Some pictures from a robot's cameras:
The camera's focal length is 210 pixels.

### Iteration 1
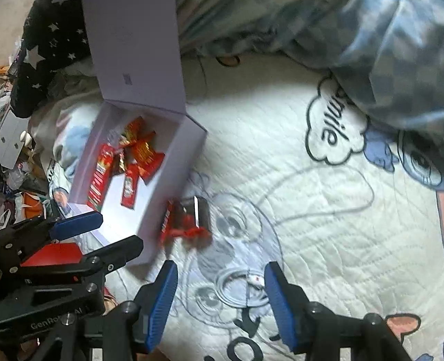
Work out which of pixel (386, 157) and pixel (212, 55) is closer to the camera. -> Pixel (386, 157).
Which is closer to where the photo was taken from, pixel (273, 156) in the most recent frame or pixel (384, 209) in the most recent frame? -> Pixel (384, 209) in the most recent frame.

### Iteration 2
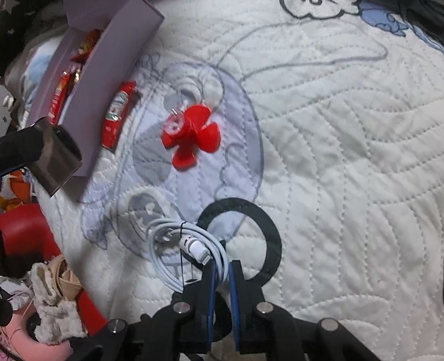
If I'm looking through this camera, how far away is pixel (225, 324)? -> 11.1 centimetres.
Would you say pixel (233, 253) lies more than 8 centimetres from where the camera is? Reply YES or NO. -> YES.

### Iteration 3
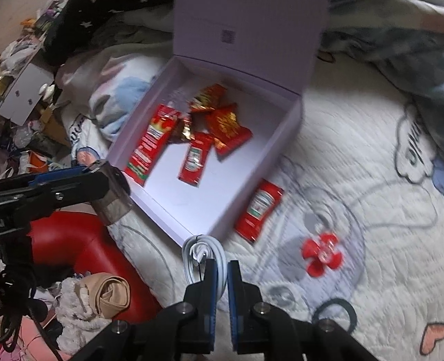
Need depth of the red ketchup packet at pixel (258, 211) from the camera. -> 27.1 centimetres.
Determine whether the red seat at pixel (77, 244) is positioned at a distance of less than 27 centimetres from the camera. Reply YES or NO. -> NO.
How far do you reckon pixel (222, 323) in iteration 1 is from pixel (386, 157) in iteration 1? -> 29.3 centimetres.
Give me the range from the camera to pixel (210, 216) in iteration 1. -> 27.1 centimetres.
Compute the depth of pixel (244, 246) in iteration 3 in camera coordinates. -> 27.0 centimetres.
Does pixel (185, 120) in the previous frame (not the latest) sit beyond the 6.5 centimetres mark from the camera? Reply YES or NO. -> YES.
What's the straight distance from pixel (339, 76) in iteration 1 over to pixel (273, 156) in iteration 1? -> 15.8 centimetres.
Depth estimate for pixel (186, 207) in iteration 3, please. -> 30.1 centimetres.
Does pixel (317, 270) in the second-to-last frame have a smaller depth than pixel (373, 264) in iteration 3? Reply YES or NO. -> YES.
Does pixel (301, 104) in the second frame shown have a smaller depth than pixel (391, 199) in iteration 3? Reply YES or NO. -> YES.
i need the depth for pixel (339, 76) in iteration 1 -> 24.2 centimetres.
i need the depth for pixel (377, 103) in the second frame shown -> 10.1 centimetres.
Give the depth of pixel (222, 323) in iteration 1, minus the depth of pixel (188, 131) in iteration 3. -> -9.4 centimetres.
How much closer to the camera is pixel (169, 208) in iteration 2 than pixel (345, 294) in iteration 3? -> 5.3 centimetres.
